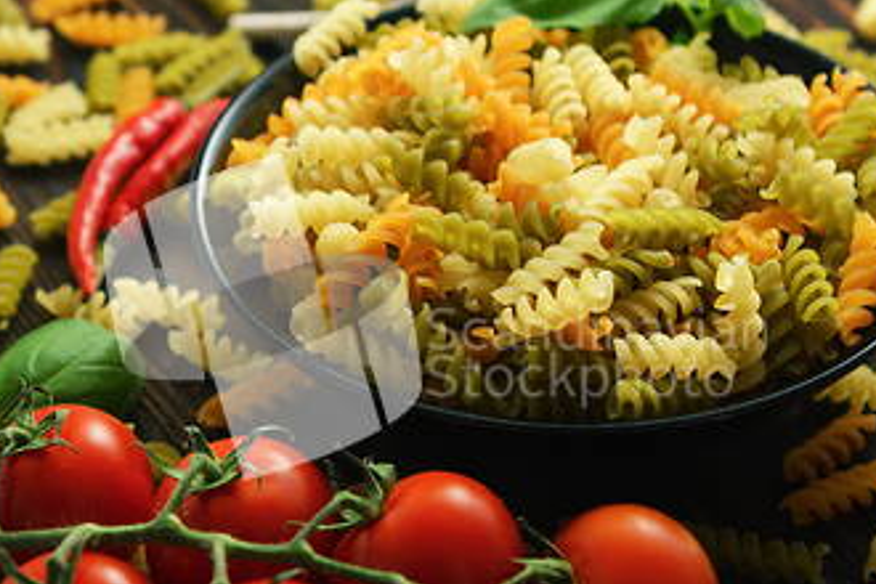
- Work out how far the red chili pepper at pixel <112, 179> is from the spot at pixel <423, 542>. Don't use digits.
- nineteen centimetres
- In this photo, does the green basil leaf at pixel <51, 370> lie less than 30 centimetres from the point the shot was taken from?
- no
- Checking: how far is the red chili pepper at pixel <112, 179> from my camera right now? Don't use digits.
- forty-four centimetres
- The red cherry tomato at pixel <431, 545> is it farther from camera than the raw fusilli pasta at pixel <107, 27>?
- no
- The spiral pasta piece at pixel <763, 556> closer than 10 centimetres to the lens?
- no
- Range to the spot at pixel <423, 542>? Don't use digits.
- thirty-one centimetres
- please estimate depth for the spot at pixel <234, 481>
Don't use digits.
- thirty-two centimetres
